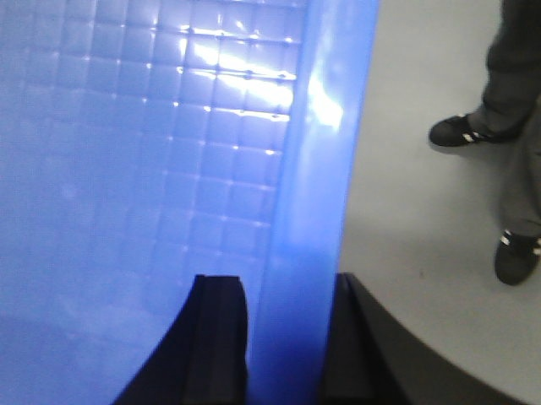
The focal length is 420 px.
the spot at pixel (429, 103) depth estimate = 117 cm
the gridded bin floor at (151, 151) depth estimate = 26 cm
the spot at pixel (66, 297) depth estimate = 26 cm
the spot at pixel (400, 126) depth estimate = 119 cm
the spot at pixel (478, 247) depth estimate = 110 cm
